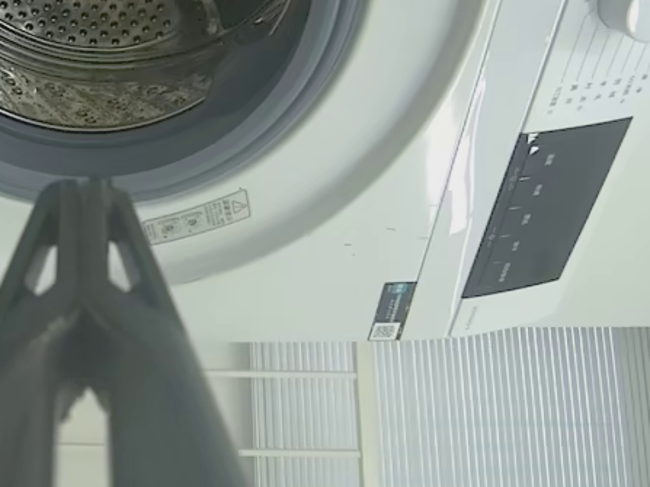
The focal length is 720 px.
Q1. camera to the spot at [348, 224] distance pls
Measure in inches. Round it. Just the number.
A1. 22

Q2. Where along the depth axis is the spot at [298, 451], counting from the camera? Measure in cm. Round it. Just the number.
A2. 220

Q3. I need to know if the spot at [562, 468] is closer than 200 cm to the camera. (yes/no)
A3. no

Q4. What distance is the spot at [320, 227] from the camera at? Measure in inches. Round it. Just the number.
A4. 22

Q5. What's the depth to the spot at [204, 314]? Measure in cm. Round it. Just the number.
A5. 59

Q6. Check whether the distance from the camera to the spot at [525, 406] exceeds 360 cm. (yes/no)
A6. no

